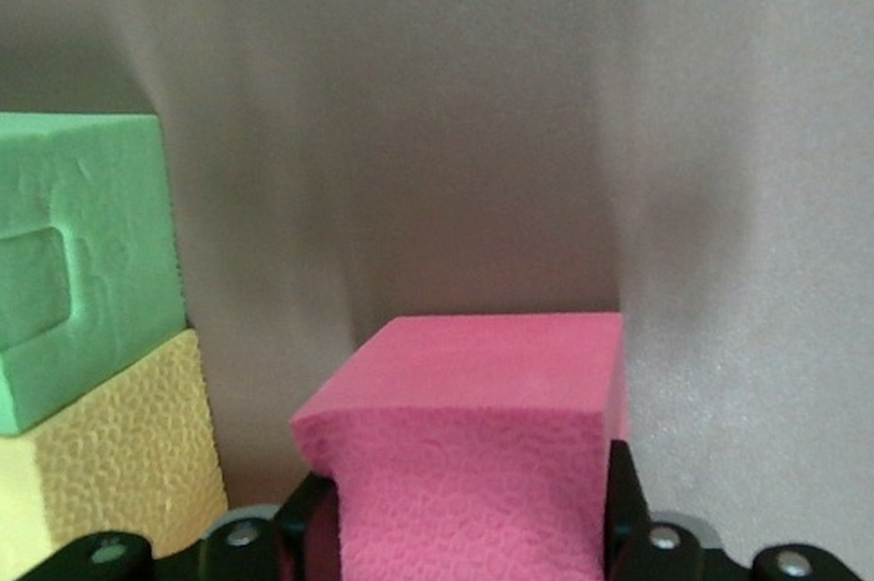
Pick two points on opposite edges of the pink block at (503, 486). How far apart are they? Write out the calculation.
Actual size: about 4.8 cm
Edge pixels: (338, 486), (604, 486)
Apparent size = 604 - 338 = 266 px
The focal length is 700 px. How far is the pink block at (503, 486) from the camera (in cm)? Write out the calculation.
Depth = focal length * actual size / apparent size = 700 * 4.8 / 266 = 12.6 cm
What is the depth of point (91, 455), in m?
0.156
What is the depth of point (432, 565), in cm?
12.5
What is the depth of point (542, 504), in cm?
12.0
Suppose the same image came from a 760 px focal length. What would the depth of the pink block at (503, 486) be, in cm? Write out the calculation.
Depth = focal length * actual size / apparent size = 760 * 4.8 / 266 = 13.7 cm
